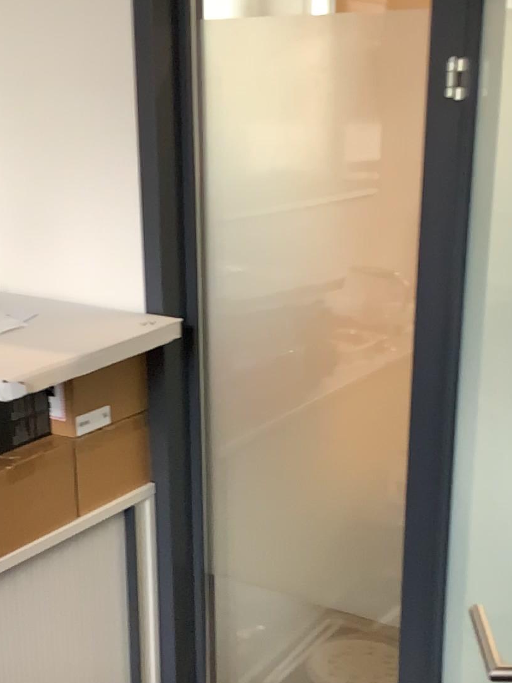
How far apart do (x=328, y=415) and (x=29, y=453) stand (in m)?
0.63

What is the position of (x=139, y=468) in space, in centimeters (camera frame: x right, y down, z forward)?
(-26, 28, 220)

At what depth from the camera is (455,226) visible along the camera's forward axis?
1.80 m

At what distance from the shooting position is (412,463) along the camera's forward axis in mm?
1971

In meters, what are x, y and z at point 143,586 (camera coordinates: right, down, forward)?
(-0.26, 0.56, 2.26)

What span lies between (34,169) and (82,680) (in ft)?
3.74

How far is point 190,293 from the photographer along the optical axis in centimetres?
218

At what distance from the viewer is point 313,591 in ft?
7.29

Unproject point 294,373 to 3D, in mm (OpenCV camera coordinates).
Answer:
(84, 70, 2142)

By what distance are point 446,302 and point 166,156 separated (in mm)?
655

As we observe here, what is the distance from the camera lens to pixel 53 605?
2.03 meters

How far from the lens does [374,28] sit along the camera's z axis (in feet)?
6.17

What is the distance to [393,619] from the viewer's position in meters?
2.14

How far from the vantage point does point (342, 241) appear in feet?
6.62

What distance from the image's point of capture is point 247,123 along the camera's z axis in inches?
81.9
